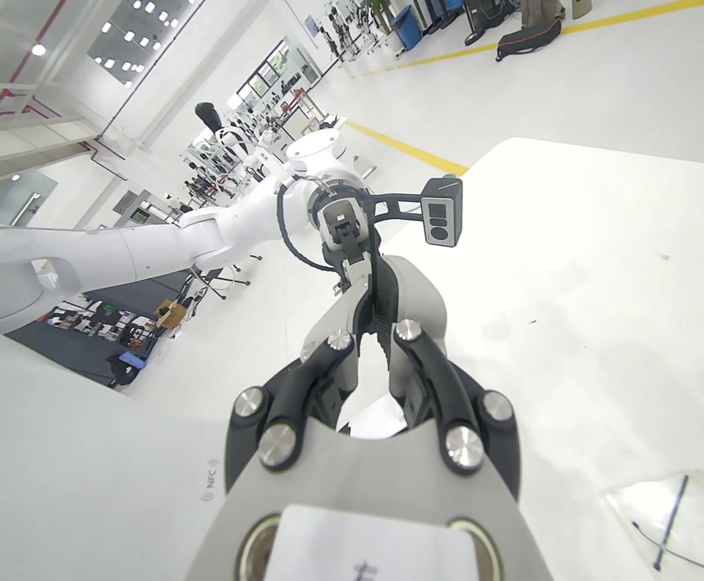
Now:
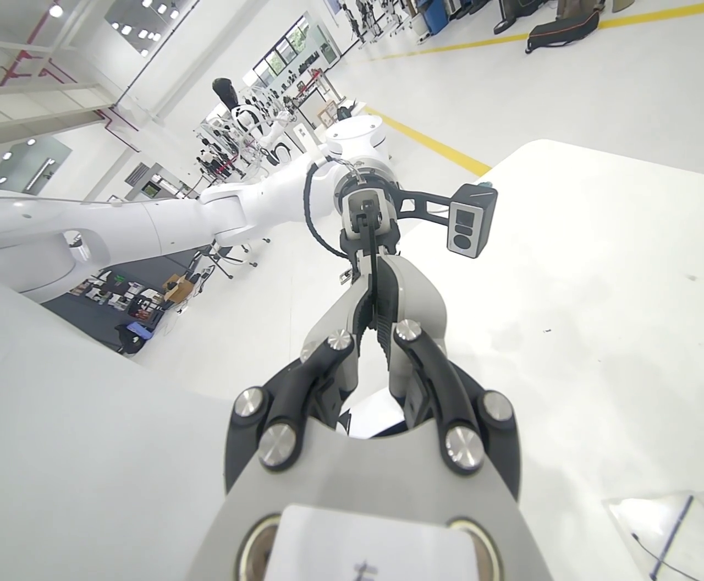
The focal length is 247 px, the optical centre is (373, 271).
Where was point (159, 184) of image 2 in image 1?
[148, 210]
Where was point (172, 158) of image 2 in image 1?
[160, 184]
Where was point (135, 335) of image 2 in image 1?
[128, 366]
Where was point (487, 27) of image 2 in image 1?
[458, 39]
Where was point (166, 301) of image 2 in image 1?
[159, 328]
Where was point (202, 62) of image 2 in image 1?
[186, 90]
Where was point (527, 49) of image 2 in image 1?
[497, 57]
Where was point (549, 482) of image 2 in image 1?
[547, 476]
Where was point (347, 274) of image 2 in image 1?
[339, 285]
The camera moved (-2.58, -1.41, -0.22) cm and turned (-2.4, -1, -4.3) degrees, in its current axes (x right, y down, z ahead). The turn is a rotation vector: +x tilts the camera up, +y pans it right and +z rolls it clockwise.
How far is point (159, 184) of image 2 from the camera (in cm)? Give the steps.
In image 1: (148, 210)
Lens distortion: small
With the camera's turn undone = (148, 210) rotated by (2.4, 1, 4.3) degrees = (159, 183)
Shift in y = 183 - 184 = -1 px, too small to triangulate
Estimated depth: about 570.7 cm
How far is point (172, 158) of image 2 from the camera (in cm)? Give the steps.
In image 1: (160, 184)
Lens distortion: small
With the camera's turn undone = (160, 184) rotated by (2.4, 1, 4.3) degrees = (171, 158)
Shift in x = 171 - 172 = -1 px, too small to triangulate
Estimated depth: about 599.4 cm
